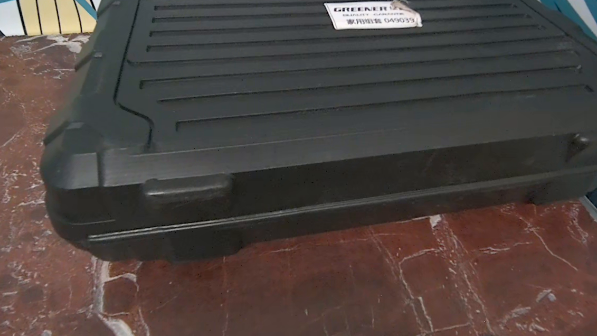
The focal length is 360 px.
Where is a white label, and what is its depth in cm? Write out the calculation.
Position in the image: (354, 15)
Opposite edges: (330, 16), (418, 13)
Apparent span = √((418 − 330)² + (16 − 13)²) = 88 px
True span ≈ 6.8 cm
Distance = focal length × true span ÷ apparent span = 360 × 6.8 ÷ 88 = 27.8 cm
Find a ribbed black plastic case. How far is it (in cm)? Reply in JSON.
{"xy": [242, 125], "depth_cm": 17.8}
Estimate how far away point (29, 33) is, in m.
0.392
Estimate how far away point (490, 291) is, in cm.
20.9
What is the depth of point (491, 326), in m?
0.196
